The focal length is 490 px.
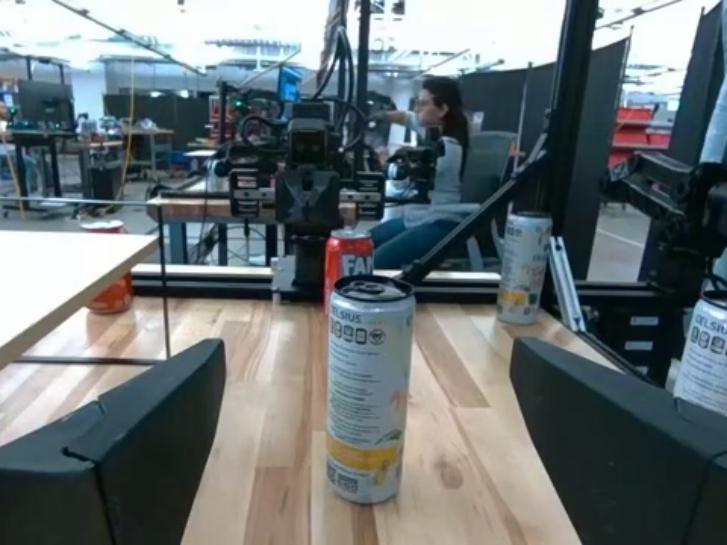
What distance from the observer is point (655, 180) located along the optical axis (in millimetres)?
552

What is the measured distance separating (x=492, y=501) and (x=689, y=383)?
0.166 meters

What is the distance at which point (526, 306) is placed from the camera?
69.0cm

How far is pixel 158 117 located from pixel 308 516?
4375mm

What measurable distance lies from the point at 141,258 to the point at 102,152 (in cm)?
422.4

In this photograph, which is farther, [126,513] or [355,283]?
[355,283]

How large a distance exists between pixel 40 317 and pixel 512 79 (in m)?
4.367

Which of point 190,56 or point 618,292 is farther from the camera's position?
point 190,56

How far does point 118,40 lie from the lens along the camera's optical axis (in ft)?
13.026

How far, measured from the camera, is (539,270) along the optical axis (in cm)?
67.9

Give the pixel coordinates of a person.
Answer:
(435, 129)

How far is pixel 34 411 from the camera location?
0.432 m

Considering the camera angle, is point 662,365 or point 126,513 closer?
point 126,513

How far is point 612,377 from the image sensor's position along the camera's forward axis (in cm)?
8.5

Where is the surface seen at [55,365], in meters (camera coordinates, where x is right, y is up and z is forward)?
(-0.341, -0.103, 0.515)

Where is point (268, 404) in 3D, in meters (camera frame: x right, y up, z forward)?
(-0.092, -0.128, 0.469)

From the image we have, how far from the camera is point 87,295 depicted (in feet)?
1.091

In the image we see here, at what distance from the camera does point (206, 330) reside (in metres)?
0.636
